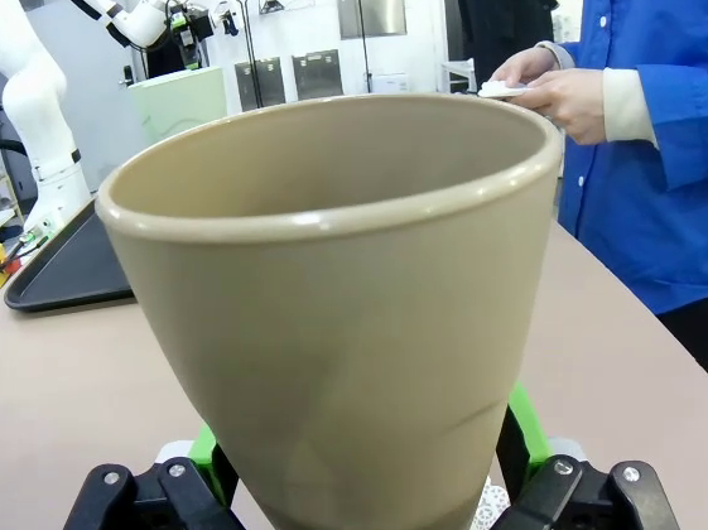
what depth is the brown cup seen at (336, 319) at
=> 0.057 m
Camera distance of the point at (486, 42)?
=> 1.960 m
Let me check the distance from the point at (569, 324) to the brown cup seen at (336, 319).
=> 0.248 m
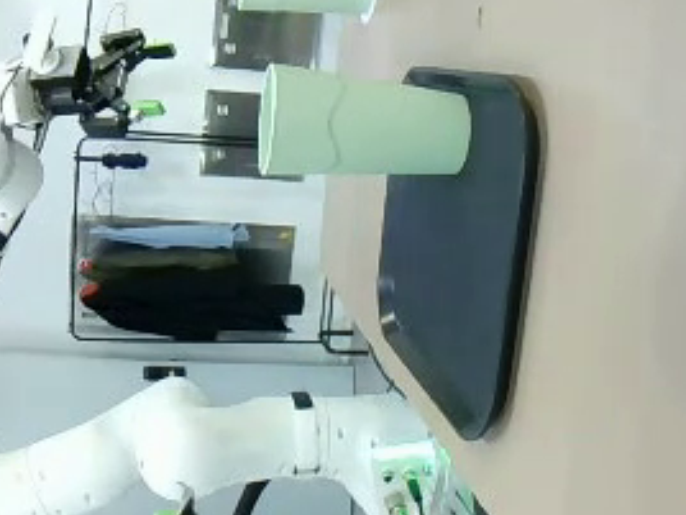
what depth is the point at (157, 280) at
=> 4.480 m
Camera distance of the point at (618, 342)?
=> 0.480 m
Let me check the distance from the point at (180, 418) to the point at (618, 342).
=> 0.727 m
